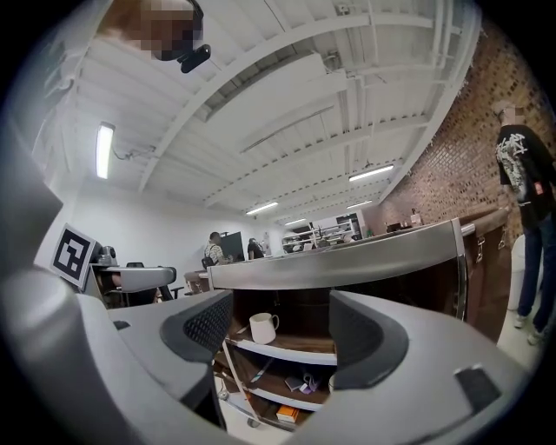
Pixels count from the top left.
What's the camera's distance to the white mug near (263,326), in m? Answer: About 0.4 m
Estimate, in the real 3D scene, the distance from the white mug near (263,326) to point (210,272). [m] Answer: About 0.3 m
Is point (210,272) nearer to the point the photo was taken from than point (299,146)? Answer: Yes
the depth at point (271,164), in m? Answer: About 2.7 m
